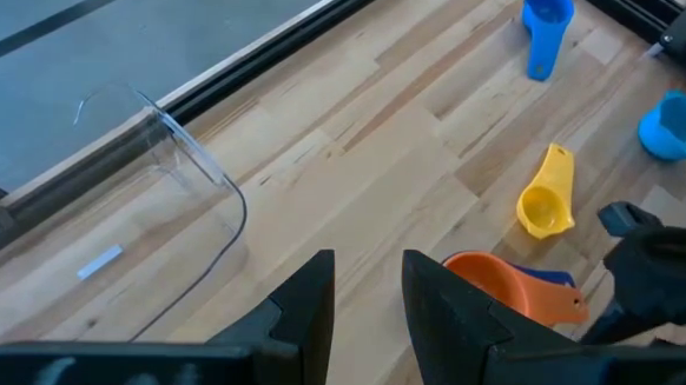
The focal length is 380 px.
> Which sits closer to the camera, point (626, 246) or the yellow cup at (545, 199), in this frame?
point (626, 246)
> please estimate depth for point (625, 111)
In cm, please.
48.6
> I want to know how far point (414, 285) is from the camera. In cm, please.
9.2
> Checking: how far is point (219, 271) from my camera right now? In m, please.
0.351
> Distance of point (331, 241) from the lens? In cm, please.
37.5
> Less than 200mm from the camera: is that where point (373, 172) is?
No.
